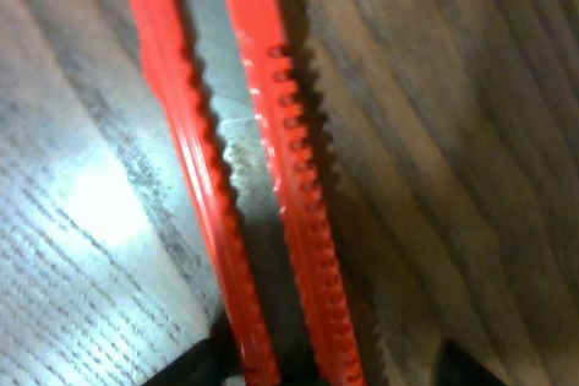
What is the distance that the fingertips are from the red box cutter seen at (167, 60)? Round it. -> about 7 cm
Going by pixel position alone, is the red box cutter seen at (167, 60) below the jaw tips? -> no
